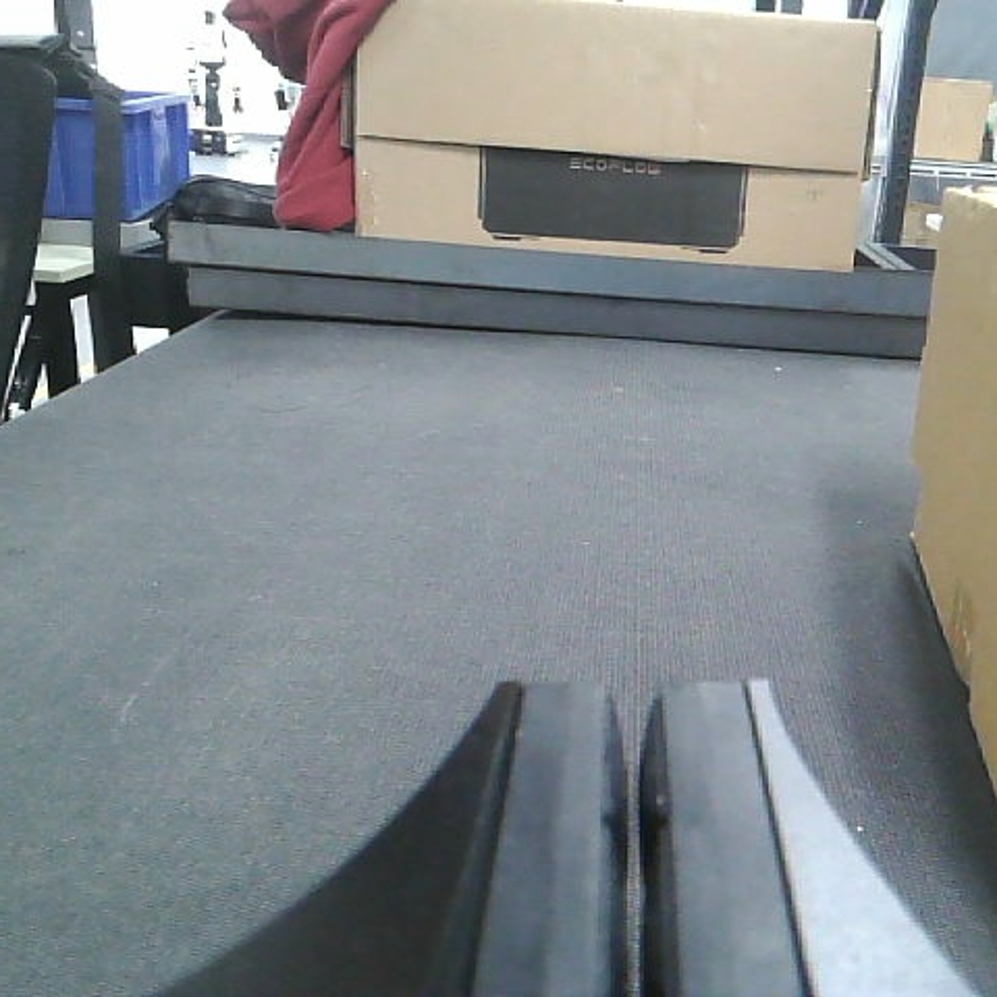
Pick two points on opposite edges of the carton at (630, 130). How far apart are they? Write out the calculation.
True size ≈ 45.5 cm
Opposite edges: (356, 111), (866, 147)
Size in pixels = √((866 - 356)² + (147 - 111)²) = 511 px
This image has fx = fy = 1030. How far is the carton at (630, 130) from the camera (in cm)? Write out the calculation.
Depth = focal length · true size / size in pixels = 1030 · 45.5 / 511 = 91.7 cm
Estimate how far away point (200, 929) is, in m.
0.29
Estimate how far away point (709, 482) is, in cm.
63.6
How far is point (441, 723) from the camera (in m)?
0.39
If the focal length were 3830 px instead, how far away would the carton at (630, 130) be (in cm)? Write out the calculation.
Depth = focal length · true size / size in pixels = 3830 · 45.5 / 511 = 341.0 cm
